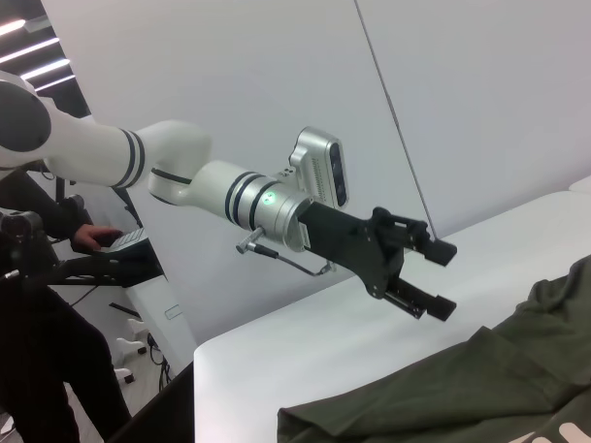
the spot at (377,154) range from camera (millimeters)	902
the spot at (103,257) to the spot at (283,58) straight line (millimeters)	1145
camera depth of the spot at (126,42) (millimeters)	835
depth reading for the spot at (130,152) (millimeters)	571
